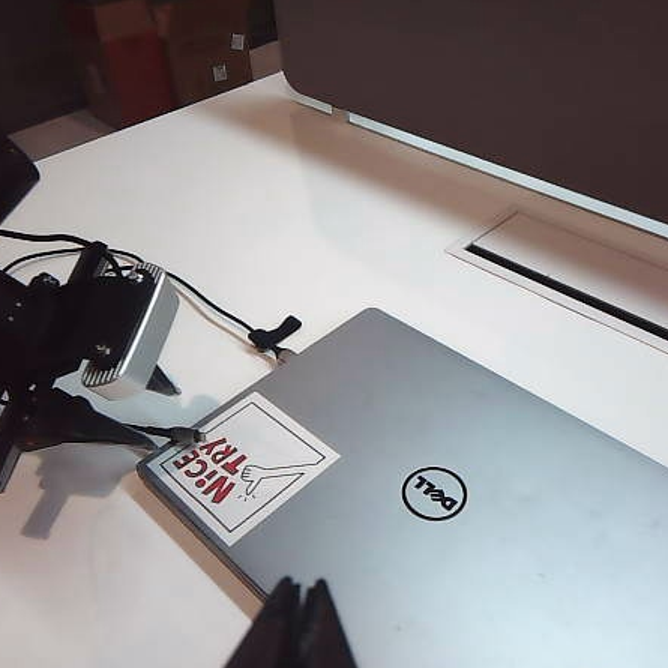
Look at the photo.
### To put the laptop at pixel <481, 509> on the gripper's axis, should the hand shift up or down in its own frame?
down

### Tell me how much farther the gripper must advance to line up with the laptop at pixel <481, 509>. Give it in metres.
0.240

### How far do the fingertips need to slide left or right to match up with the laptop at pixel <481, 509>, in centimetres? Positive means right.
7.1

